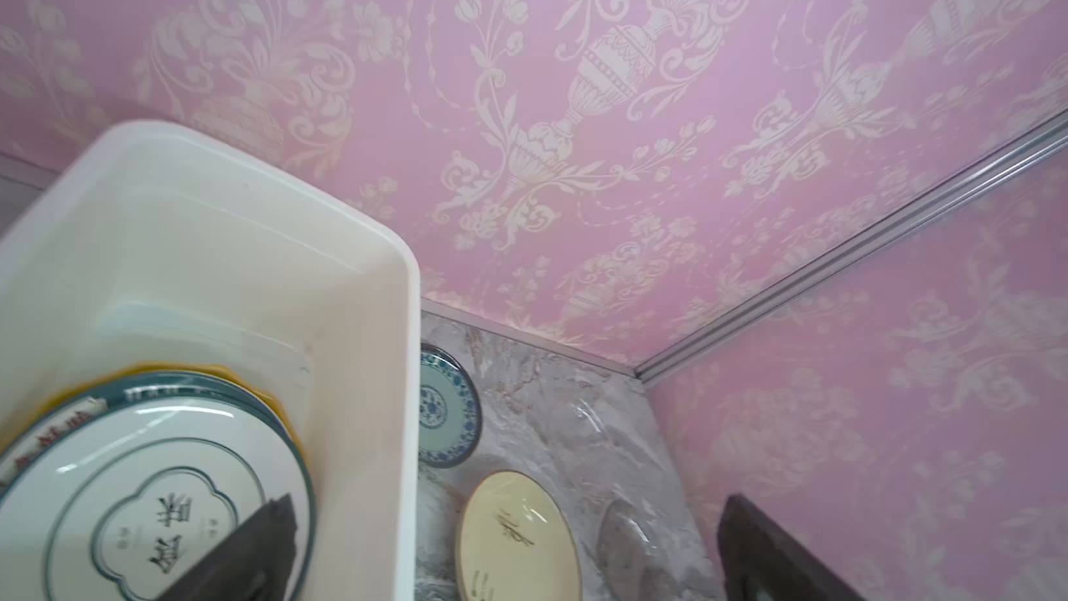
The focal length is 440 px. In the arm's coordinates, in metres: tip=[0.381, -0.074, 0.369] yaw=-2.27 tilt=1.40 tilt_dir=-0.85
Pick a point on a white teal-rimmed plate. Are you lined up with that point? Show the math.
White teal-rimmed plate: at (137, 491)
Spot straight below the gripper: below the picture
Offset right in the picture: about -0.062 m
Offset up in the picture: about 0.092 m
Picture right, in the arm's axes = (cos(yaw), sin(yaw)) = (cos(-2.27), sin(-2.27)) = (-0.644, -0.765)
Picture up, in the arm's axes = (-sin(yaw), cos(yaw)) = (0.765, -0.644)
Move = offset right * picture right + offset up * picture up = -0.062 * (-0.644, -0.765) + 0.092 * (0.765, -0.644) = (0.110, -0.012) m
Goal = tip + move = (0.381, -0.074) + (0.110, -0.012) = (0.491, -0.086) m
Distance to move = sqrt(0.110^2 + (-0.012)^2) = 0.111 m
Lined up (within 0.02 m)? 0.111 >= 0.02, so no
